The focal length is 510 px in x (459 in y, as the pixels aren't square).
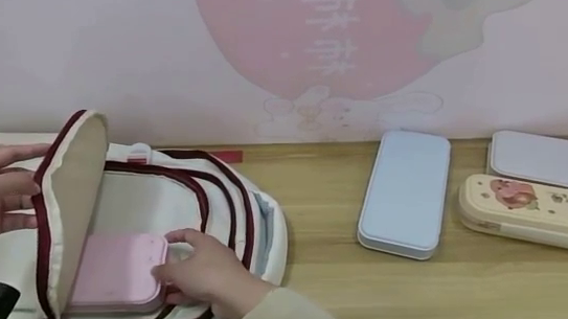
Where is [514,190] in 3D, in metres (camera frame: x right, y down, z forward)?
(0.270, 0.040, 0.611)

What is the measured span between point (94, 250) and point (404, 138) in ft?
1.365

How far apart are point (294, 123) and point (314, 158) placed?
70 mm

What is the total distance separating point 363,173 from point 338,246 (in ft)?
0.459

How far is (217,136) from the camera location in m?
0.709

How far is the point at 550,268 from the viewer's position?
575 mm

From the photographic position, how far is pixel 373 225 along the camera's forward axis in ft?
1.954

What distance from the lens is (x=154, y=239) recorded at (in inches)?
21.99

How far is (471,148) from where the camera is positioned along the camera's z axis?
2.341ft

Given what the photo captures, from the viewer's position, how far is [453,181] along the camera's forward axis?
676 mm

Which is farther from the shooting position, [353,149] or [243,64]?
[353,149]

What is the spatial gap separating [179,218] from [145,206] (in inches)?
1.81

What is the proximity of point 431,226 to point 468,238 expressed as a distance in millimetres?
56

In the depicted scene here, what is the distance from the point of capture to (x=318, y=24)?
1.764 feet

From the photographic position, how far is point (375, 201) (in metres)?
0.614

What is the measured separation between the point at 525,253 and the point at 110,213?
484 mm

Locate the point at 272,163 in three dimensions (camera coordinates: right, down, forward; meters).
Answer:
(-0.017, 0.006, 0.716)

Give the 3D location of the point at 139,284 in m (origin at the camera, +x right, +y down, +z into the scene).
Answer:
(-0.148, 0.141, 0.518)

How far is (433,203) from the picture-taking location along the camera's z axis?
2.002ft
